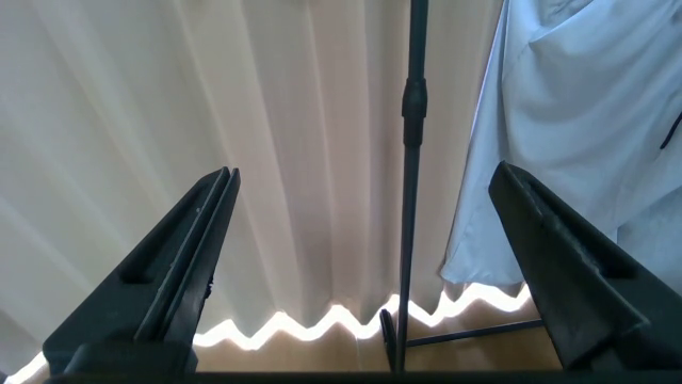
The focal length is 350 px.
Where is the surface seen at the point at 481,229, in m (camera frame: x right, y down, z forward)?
(0.268, 0.070, 0.648)

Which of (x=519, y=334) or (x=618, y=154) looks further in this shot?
(x=519, y=334)

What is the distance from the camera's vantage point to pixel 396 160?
597 mm

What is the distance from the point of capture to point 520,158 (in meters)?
0.532

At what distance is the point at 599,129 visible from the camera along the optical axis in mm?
472

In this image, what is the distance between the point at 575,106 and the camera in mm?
464

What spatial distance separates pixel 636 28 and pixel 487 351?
0.848 meters

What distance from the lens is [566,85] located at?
1.494 ft

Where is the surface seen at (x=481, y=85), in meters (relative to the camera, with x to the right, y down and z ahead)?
(0.210, -0.157, 0.506)

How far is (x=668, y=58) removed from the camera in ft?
1.332

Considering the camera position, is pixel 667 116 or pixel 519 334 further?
pixel 519 334

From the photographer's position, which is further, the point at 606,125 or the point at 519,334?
the point at 519,334

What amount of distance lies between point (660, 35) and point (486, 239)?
39.0 cm

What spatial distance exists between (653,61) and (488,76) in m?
0.183

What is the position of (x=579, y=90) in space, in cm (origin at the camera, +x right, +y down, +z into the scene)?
(31.8, -13.6, 45.2)

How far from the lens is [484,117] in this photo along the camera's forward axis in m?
0.529

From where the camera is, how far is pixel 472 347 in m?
0.967

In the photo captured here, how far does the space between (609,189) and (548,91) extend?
18.7cm

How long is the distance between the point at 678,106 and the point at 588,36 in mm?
149

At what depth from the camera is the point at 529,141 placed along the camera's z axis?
51.1cm

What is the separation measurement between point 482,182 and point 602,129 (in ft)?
0.595
